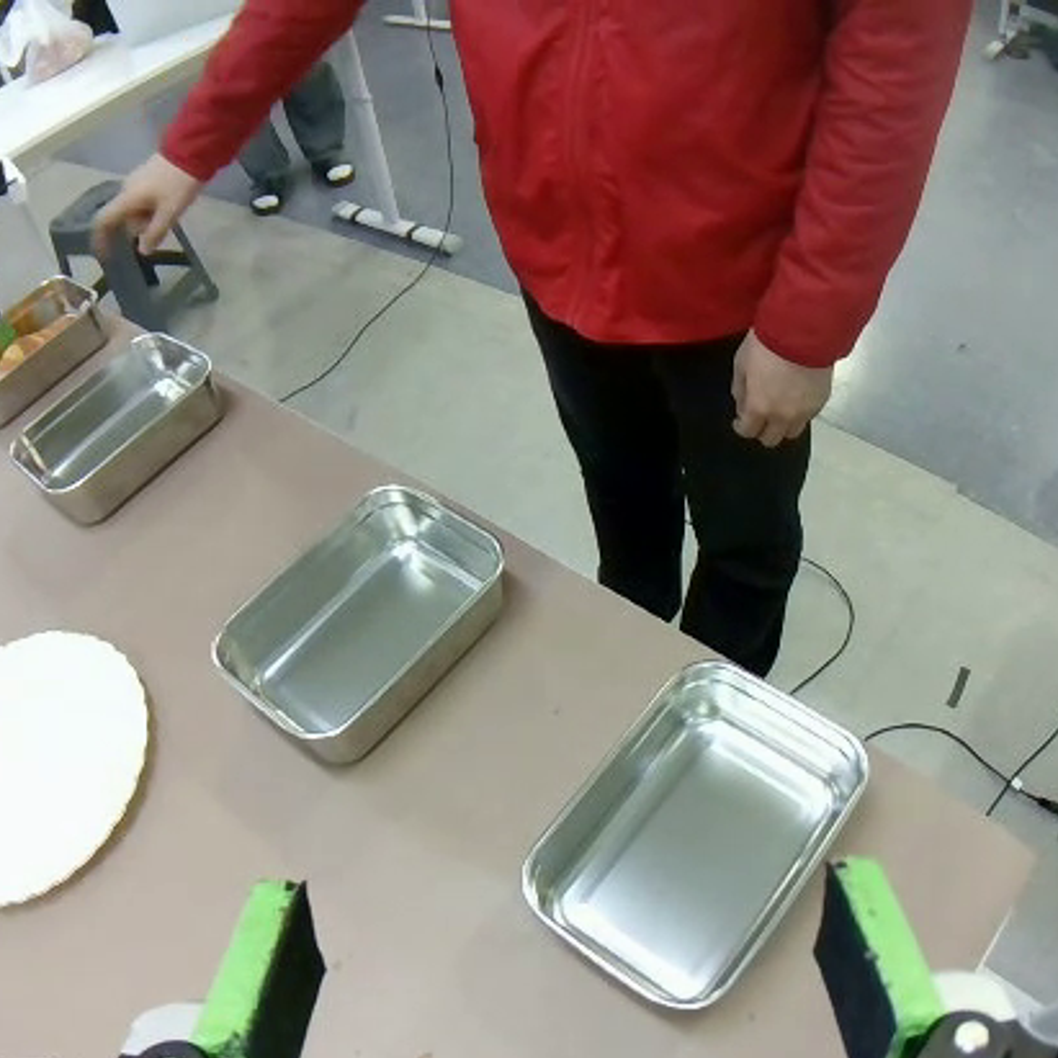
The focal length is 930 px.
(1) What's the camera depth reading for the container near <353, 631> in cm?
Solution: Its depth is about 64.9 cm.
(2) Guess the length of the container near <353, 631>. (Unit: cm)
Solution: Maybe 19.0 cm.
